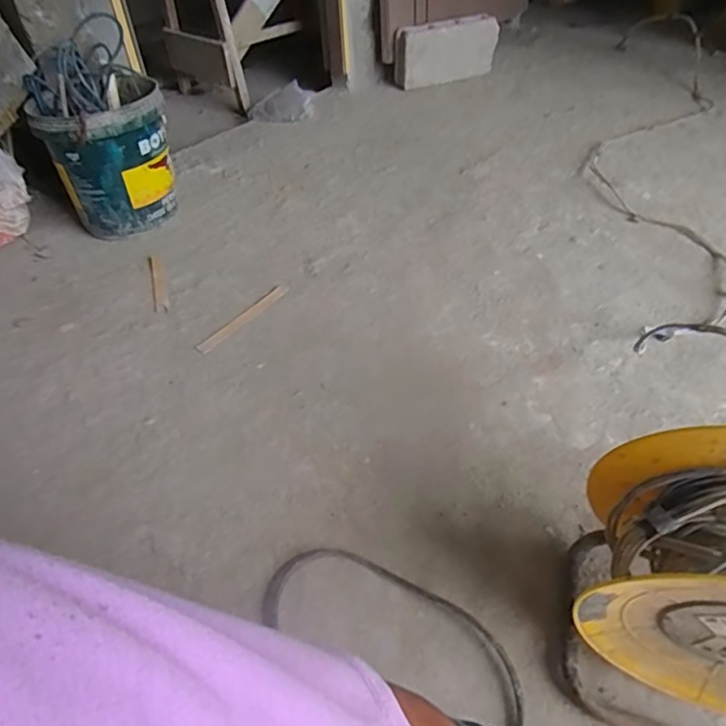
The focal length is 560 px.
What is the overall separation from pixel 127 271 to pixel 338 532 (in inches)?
35.65

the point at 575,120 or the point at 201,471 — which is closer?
the point at 201,471

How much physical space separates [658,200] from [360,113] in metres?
1.147

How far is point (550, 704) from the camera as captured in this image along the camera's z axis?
0.630 meters

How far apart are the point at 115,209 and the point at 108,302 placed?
1.020ft

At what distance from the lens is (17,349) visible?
1150mm

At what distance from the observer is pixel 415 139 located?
72.48 inches

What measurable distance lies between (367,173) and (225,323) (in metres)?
0.772

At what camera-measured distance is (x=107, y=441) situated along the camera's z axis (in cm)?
94.0

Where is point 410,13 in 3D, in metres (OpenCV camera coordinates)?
(0.208, -1.516, 2.373)

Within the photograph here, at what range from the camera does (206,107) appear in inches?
93.65

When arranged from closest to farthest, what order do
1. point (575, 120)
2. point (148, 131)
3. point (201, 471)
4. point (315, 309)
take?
point (201, 471) → point (315, 309) → point (148, 131) → point (575, 120)

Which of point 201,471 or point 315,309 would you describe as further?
point 315,309

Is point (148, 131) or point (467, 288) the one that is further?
point (148, 131)

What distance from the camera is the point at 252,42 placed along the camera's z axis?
7.622ft

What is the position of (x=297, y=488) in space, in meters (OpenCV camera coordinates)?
(-0.098, 0.187, 0.848)

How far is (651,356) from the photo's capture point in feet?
3.291

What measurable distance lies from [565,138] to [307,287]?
107.3cm

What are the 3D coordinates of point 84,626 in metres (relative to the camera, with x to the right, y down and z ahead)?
(-0.068, 0.064, 0.137)

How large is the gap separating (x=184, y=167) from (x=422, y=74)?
1.072 metres

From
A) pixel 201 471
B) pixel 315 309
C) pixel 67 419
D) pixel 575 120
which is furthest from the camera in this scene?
pixel 575 120

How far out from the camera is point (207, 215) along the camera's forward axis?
4.845 ft

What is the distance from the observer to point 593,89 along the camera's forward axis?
6.775 feet
